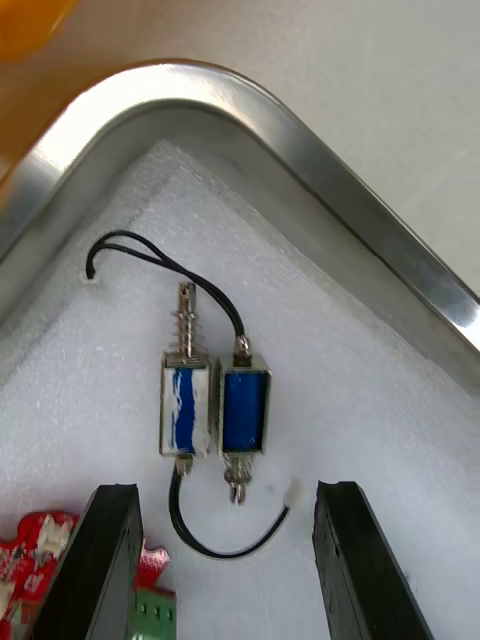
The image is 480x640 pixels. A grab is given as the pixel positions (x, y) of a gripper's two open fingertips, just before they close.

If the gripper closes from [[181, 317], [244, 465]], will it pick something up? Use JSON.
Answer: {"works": false, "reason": "slips"}

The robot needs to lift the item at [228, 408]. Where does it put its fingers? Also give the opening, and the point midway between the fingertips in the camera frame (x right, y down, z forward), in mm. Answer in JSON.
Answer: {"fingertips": [[125, 404], [294, 413]], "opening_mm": 57, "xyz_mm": [-6, 33, 132]}

